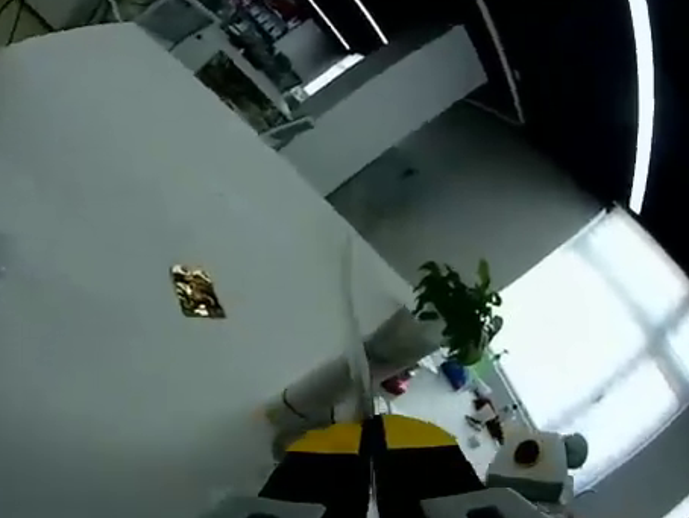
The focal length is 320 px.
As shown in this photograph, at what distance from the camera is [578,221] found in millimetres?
2303

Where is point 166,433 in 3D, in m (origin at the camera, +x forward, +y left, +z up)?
(0.196, 0.142, -0.134)

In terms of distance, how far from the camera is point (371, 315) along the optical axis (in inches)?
33.28

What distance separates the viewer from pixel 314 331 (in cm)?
52.7

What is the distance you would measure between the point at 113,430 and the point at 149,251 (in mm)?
204

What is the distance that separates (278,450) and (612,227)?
3.048 metres

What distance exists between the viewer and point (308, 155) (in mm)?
2963

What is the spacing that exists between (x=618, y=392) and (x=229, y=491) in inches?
101.51

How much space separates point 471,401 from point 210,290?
1307mm

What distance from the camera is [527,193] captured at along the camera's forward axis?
8.877ft

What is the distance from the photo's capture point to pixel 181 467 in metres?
0.184

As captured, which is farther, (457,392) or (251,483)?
(457,392)

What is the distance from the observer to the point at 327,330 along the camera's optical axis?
0.567m

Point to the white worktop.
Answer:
[82,208]

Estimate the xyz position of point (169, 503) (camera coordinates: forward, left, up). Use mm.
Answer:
(152, 128, -170)

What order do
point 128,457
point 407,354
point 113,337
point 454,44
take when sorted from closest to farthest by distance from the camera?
point 128,457, point 113,337, point 407,354, point 454,44

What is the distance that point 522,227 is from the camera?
2.595m
